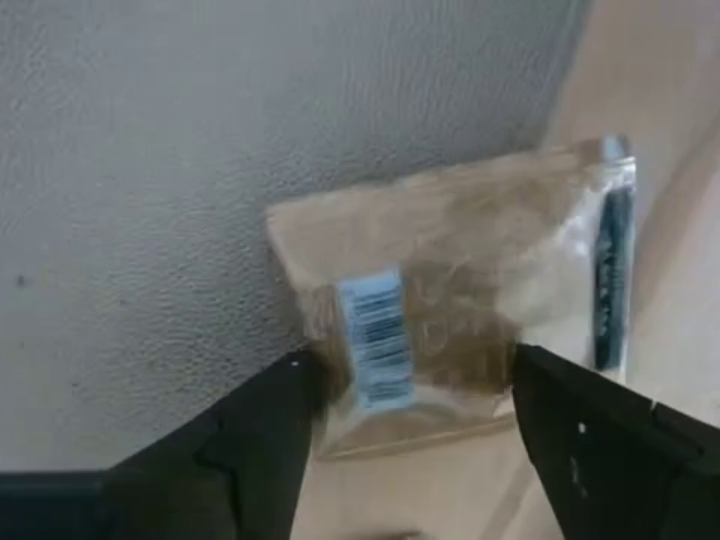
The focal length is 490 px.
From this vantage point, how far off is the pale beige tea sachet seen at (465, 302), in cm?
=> Maybe 9.9 cm.
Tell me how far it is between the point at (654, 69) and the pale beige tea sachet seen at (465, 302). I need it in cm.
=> That's roughly 7.1 cm.
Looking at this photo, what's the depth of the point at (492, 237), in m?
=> The point at (492, 237) sits about 0.096 m away.
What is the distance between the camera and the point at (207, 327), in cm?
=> Its depth is about 10.3 cm.
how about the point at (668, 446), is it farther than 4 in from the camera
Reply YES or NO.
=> NO
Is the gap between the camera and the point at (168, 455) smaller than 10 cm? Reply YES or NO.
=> YES
